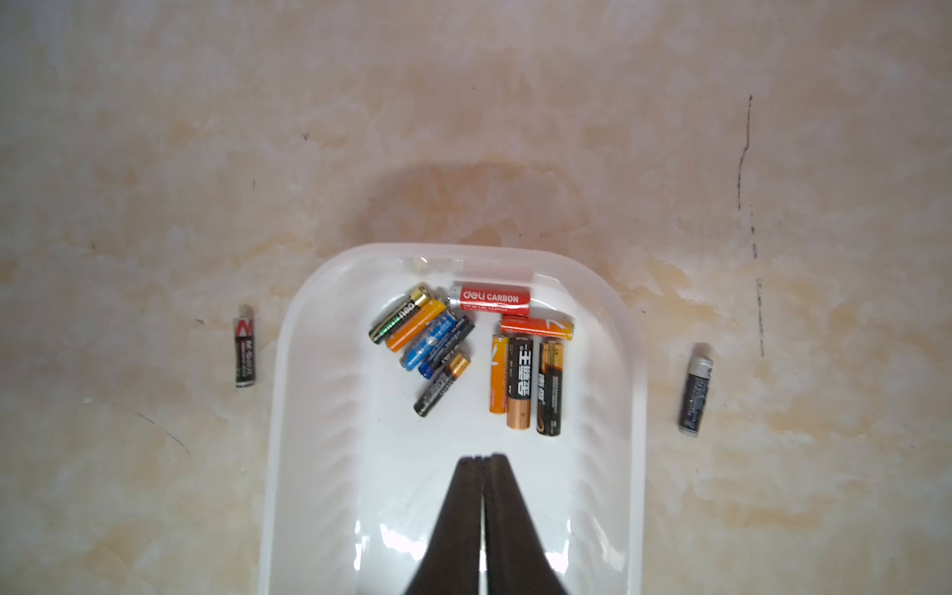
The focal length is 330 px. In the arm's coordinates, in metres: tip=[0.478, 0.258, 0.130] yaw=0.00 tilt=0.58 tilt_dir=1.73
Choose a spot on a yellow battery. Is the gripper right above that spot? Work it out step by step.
Yellow battery: pixel (500, 341)
Going straight down, the gripper lands at: (498, 404)
Gap right in the picture ≈ 0.001 m
Gap up in the picture ≈ 0.035 m
Picture right, in the arm's axes = (cos(yaw), sin(yaw)) = (cos(0.00), sin(0.00)) = (1.000, 0.000)
Picture up, in the arm's axes = (-sin(yaw), cos(yaw)) = (0.000, 1.000)
Move = gap right × picture right + gap up × picture up = 0.001 × (1.000, 0.000) + 0.035 × (0.000, 1.000) = (0.001, 0.035) m
New position = tip + move = (0.478, 0.258) + (0.001, 0.035) = (0.479, 0.293) m
Distance to move = √(0.001² + 0.035²) = 0.035 m
Lined up (within 0.02 m)? 0.035 ≥ 0.02, so no
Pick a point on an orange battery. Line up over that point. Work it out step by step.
Orange battery: pixel (434, 306)
Going straight down, the gripper lands at: (498, 404)
Gap right in the picture ≈ -0.039 m
Gap up in the picture ≈ 0.055 m
Picture right, in the arm's axes = (cos(yaw), sin(yaw)) = (cos(0.00), sin(0.00)) = (1.000, 0.000)
Picture up, in the arm's axes = (-sin(yaw), cos(yaw)) = (0.000, 1.000)
Move = gap right × picture right + gap up × picture up = -0.039 × (1.000, 0.000) + 0.055 × (0.000, 1.000) = (-0.039, 0.055) m
New position = tip + move = (0.478, 0.258) + (-0.039, 0.055) = (0.439, 0.313) m
Distance to move = √((-0.039)² + 0.055²) = 0.067 m
Lined up already (within 0.02 m)? 0.067 ≥ 0.02, so no
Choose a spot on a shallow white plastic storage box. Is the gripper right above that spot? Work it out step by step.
Shallow white plastic storage box: pixel (362, 461)
Going straight down, the gripper lands at: (498, 404)
Gap right in the picture ≈ -0.087 m
Gap up in the picture ≈ -0.037 m
Picture right, in the arm's axes = (cos(yaw), sin(yaw)) = (cos(0.00), sin(0.00)) = (1.000, 0.000)
Picture up, in the arm's axes = (-sin(yaw), cos(yaw)) = (0.000, 1.000)
Move = gap right × picture right + gap up × picture up = -0.087 × (1.000, 0.000) + (-0.037) × (0.000, 1.000) = (-0.087, -0.037) m
New position = tip + move = (0.478, 0.258) + (-0.087, -0.037) = (0.391, 0.221) m
Distance to move = √((-0.087)² + (-0.037)²) = 0.095 m
Lined up (within 0.02 m)? 0.095 ≥ 0.02, so no
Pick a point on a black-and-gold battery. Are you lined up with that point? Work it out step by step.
Black-and-gold battery: pixel (550, 350)
Going straight down, the gripper lands at: (498, 404)
Gap right in the picture ≈ 0.031 m
Gap up in the picture ≈ 0.031 m
Picture right, in the arm's axes = (cos(yaw), sin(yaw)) = (cos(0.00), sin(0.00)) = (1.000, 0.000)
Picture up, in the arm's axes = (-sin(yaw), cos(yaw)) = (0.000, 1.000)
Move = gap right × picture right + gap up × picture up = 0.031 × (1.000, 0.000) + 0.031 × (0.000, 1.000) = (0.031, 0.031) m
New position = tip + move = (0.478, 0.258) + (0.031, 0.031) = (0.509, 0.289) m
Distance to move = √(0.031² + 0.031²) = 0.044 m
Lined up (within 0.02 m)? 0.044 ≥ 0.02, so no
